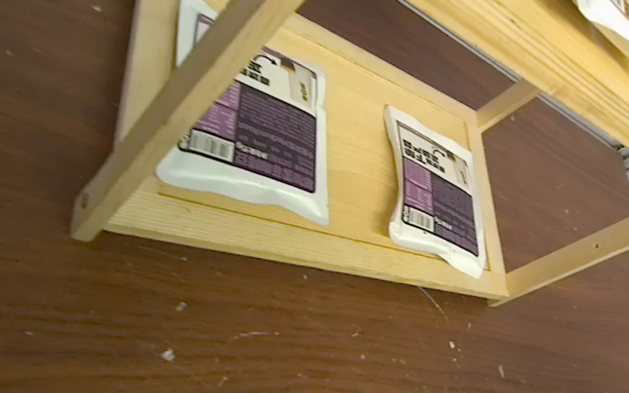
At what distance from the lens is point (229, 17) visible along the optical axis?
18.7 centimetres

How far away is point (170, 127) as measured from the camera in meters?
0.227

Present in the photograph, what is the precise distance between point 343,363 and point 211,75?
207mm

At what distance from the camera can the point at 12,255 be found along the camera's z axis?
0.944 ft

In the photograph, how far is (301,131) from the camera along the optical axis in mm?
351

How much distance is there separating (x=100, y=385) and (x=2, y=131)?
0.391ft

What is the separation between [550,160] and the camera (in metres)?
0.590

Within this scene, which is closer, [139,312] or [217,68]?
[217,68]

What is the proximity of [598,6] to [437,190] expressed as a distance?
0.218m

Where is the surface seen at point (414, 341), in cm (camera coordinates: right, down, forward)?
(7.3, 9.8, 38.4)

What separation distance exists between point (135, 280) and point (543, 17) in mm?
229

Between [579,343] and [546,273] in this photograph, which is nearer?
[546,273]

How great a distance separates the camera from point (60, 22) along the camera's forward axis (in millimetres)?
340

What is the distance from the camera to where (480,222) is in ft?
1.354

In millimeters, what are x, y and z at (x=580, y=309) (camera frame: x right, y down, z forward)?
(277, 115, 517)

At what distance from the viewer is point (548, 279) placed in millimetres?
392

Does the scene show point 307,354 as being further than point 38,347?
Yes

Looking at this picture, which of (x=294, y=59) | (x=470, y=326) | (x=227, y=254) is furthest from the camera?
(x=470, y=326)

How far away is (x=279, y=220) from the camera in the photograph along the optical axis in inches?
13.25

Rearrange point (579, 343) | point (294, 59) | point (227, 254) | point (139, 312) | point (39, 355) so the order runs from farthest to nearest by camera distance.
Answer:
1. point (579, 343)
2. point (294, 59)
3. point (227, 254)
4. point (139, 312)
5. point (39, 355)

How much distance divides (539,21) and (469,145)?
0.277m

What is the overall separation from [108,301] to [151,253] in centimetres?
2.9

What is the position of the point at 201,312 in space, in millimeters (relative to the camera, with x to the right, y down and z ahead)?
(-53, 57, 317)
